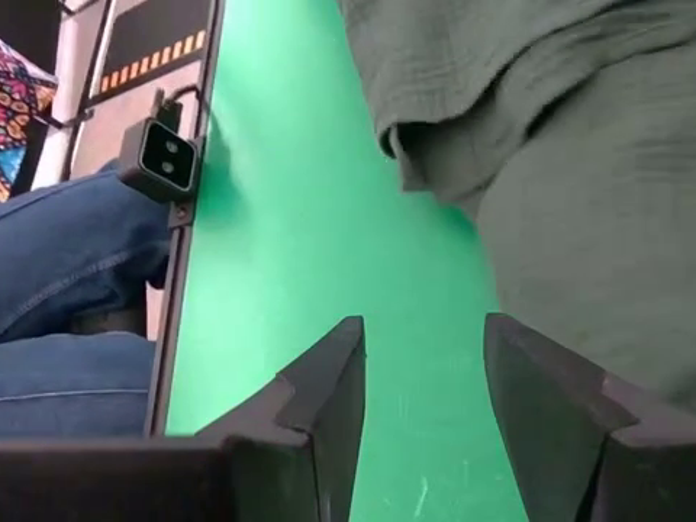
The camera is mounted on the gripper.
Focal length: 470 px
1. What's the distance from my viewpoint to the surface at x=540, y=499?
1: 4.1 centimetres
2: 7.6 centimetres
2
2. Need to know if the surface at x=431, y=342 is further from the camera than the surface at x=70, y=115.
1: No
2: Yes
1
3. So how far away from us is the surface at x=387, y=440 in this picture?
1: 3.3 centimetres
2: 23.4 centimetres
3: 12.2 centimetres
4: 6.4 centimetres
2
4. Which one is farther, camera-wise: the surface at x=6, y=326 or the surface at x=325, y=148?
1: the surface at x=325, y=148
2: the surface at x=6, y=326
2
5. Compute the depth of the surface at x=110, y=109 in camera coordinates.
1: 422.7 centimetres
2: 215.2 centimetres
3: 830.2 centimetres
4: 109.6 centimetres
2
